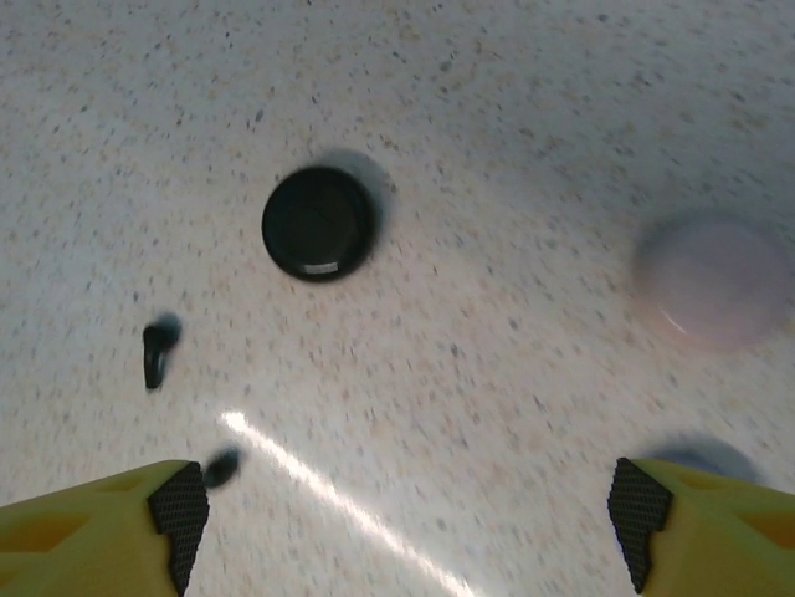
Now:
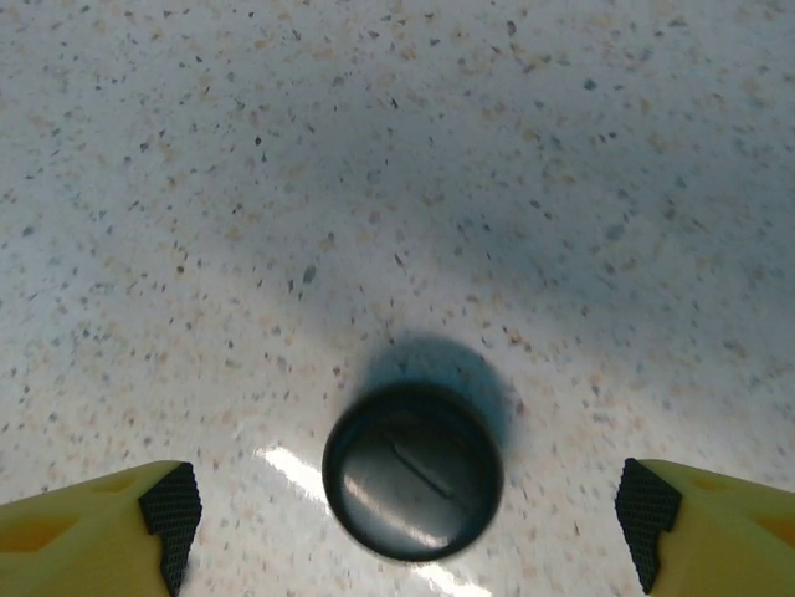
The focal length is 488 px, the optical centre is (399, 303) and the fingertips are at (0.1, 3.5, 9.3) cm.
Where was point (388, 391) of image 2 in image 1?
[304, 170]
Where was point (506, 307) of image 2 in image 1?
[381, 122]
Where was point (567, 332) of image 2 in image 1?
[420, 134]
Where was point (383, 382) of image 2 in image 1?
[301, 167]
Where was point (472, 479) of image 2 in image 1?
[351, 215]
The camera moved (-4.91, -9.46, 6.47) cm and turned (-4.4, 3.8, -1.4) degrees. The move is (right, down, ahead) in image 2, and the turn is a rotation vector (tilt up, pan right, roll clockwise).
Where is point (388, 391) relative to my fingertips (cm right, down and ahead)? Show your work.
In image 1: (304, 170)
Lens distortion: small
Corrected for the turn = (304, 170) rotated by (4.4, -3.8, 1.4) degrees = (271, 124)
Shift in y = 124 - 391 = -267 px
Pixels from centre = 124 - 303 = -179 px
Depth = (focal length * move down - pixels from centre * move ahead) / shift = (488 * (-9.46) - (-179) * 6.47) / (-267) = (-4616.48 - (-1158.13)) / (-267) = -3458.35 / (-267) = 13.0 cm
Right of the camera = (x - centre x) * depth / focal length = (388 - 399) * 13.0 / 488 = -0.3 cm
Down from the camera = (y - centre y) * depth / focal length = (391 - 303) * 13.0 / 488 = 2.3 cm
From the fingertips = (right, down, depth) - fingertips = (-0.3, 2.3, 13.0) - (0.1, 3.5, 9.3) = (-0.4, -1.2, 3.7) cm
Would the fingertips close on that exact spot? no
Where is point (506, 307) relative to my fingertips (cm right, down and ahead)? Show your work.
In image 1: (381, 122)
Lens distortion: small
Corrected for the turn = (381, 122) rotated by (4.4, -3.8, 1.4) degrees = (352, 76)
Shift in y = 76 - 307 = -231 px
Pixels from centre = 76 - 303 = -227 px
Depth = (focal length * move down - pixels from centre * move ahead) / shift = (488 * (-9.46) - (-227) * 6.47) / (-231) = (-4616.48 - (-1468.69)) / (-231) = -3147.79 / (-231) = 13.6 cm
Right of the camera = (x - centre x) * depth / focal length = (506 - 399) * 13.6 / 488 = 3.0 cm
Down from the camera = (y - centre y) * depth / focal length = (307 - 303) * 13.6 / 488 = 0.1 cm
From the fingertips = (right, down, depth) - fingertips = (3.0, 0.1, 13.6) - (0.1, 3.5, 9.3) = (2.9, -3.4, 4.3) cm
Would the fingertips close on that exact spot? no
